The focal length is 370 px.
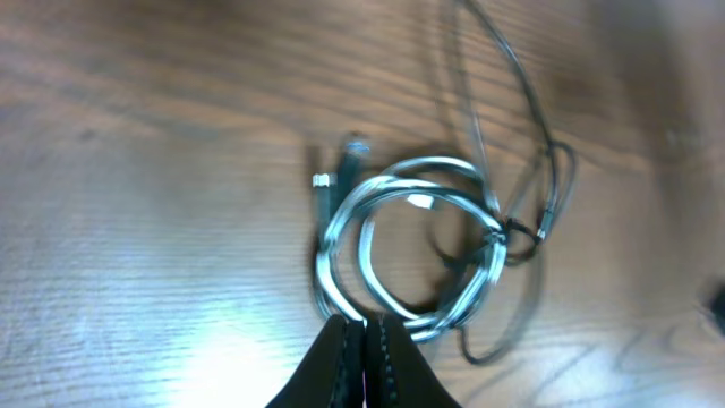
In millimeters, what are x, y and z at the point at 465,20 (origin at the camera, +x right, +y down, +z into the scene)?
(71, -131, 262)

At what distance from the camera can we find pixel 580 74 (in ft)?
1.058

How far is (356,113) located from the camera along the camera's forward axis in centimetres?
23.5

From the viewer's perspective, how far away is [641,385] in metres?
0.437

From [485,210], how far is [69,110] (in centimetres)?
24.2

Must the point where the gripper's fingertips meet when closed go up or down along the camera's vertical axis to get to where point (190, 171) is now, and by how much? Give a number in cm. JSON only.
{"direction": "up", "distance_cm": 5.1}

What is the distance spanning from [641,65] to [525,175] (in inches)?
7.33

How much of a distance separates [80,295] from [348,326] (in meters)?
0.170

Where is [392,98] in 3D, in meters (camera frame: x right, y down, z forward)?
(0.018, -0.071, 0.244)

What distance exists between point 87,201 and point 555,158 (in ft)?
1.106

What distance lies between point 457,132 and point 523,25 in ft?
0.346

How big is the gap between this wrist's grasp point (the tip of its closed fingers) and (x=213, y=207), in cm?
14.1

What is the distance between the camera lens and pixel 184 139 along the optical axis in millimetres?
194

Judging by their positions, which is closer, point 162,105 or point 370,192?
point 162,105

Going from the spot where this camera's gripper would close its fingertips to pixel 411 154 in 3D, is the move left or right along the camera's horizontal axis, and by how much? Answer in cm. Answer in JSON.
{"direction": "right", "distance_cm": 3.3}

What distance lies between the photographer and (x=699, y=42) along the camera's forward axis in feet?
1.308

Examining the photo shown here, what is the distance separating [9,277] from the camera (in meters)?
0.169

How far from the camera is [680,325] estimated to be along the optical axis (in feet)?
1.513

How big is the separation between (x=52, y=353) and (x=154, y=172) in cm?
10.1

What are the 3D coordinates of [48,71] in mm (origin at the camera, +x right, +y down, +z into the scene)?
(-145, -60, 166)

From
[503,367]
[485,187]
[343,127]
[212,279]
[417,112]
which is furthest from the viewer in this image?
[503,367]

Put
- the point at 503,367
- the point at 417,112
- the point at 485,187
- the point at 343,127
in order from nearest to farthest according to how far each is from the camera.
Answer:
the point at 343,127
the point at 417,112
the point at 485,187
the point at 503,367

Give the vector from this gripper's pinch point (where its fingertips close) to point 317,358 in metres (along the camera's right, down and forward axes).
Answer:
(-0.008, -0.005, -0.027)

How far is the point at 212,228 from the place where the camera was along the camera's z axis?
20.5 centimetres

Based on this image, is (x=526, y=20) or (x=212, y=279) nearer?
(x=212, y=279)

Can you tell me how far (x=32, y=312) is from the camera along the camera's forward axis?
174 millimetres

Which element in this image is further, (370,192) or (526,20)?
(526,20)
